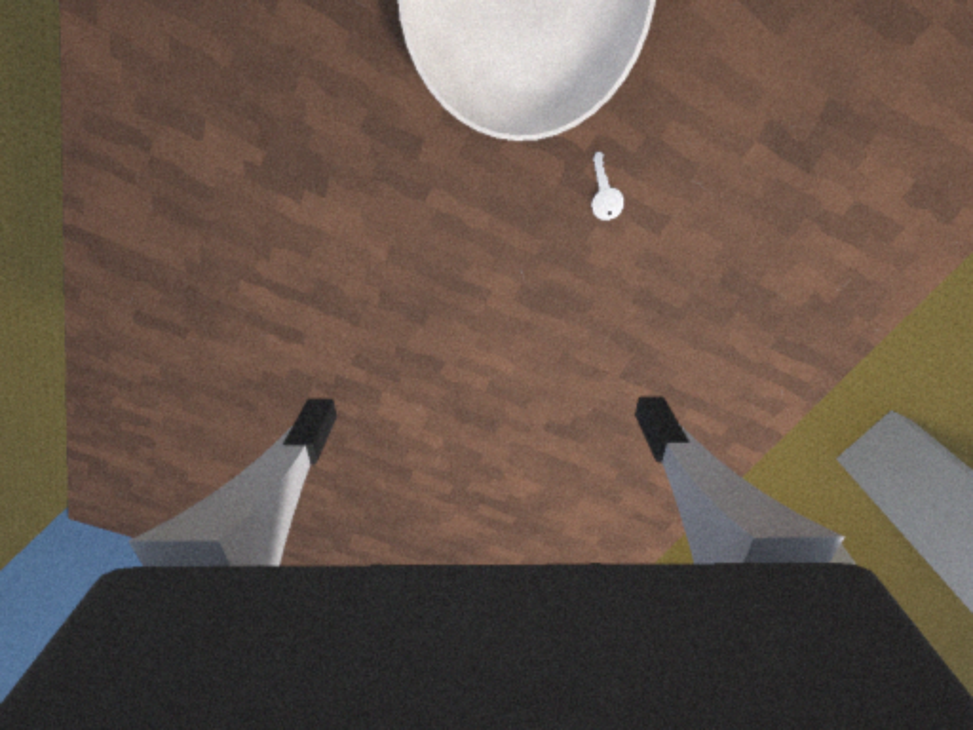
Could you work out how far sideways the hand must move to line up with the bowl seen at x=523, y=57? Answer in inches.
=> 1.1 inches to the right, more or less.
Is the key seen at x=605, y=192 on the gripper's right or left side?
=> I'd say right.
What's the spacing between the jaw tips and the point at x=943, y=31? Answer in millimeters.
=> The gap is 425 millimeters.
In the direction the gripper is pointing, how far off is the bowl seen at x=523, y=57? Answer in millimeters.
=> 282 millimeters along the approach axis.
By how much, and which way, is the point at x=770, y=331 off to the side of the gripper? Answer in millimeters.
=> Around 261 millimeters to the right.
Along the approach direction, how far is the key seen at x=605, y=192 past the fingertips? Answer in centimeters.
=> That'd be 27.9 centimeters.
